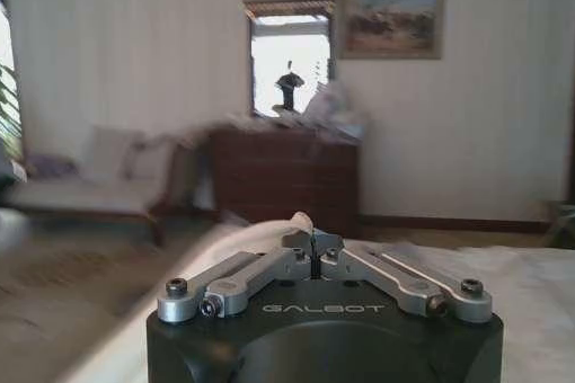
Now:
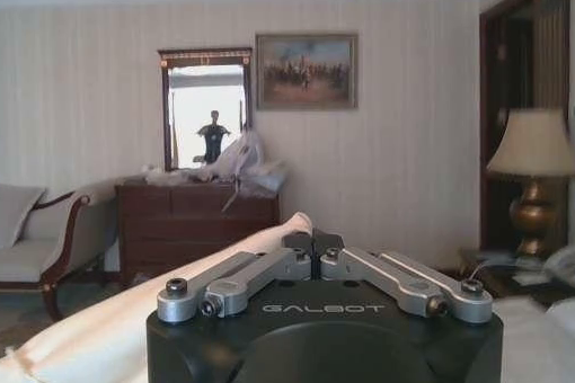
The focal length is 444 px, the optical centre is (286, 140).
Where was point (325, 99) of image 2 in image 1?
[408, 48]
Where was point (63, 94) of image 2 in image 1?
[157, 44]
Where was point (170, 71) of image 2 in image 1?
[256, 21]
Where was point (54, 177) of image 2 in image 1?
[150, 121]
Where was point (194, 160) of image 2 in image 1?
[274, 108]
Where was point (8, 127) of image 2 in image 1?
[110, 76]
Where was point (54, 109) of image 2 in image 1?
[150, 59]
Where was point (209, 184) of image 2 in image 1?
[293, 130]
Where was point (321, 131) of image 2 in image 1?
[403, 80]
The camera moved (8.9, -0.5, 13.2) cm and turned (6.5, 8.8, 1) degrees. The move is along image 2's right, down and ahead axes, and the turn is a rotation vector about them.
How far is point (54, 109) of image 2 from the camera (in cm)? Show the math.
Match in image 1: (150, 59)
Lens distortion: small
Corrected for the turn = (150, 59) rotated by (-6.5, -8.8, -1) degrees = (73, 110)
Disparity in x = 73 - 54 = 19 px
Pixels from centre = 73 - 286 = -213 px
Depth = (focal length * move right - pixels from centre * move ahead) / disparity = (444 * 8.9 - (-213) * 13.2) / 19 = (3951.6 - (-2811.6)) / 19 = 6763.2 / 19 = 356.0 cm
